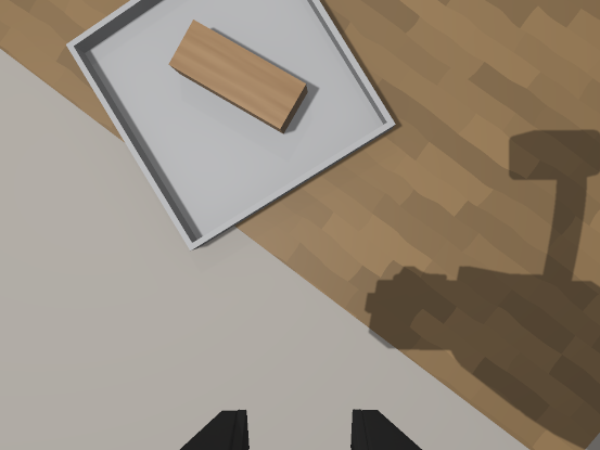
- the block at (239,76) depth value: 0.273 metres
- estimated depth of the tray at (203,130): 0.296 metres
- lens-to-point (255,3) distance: 0.291 metres
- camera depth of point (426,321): 0.295 metres
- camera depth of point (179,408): 0.309 metres
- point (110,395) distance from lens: 0.312 metres
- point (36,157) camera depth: 0.309 metres
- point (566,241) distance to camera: 0.288 metres
